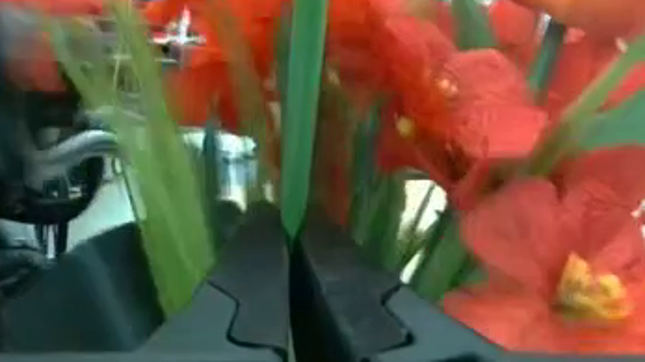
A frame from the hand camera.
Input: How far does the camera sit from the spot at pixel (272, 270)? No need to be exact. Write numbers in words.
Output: Seventy-nine millimetres
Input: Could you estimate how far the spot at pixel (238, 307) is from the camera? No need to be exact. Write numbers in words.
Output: Sixty-nine millimetres
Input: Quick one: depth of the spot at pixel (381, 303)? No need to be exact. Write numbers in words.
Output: Seventy-two millimetres
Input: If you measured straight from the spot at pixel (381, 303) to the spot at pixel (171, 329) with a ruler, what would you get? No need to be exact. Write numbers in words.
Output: Twenty-four millimetres
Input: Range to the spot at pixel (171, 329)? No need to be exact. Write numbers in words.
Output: Sixty-three millimetres
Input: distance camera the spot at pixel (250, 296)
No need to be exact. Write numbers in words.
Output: Seventy-one millimetres
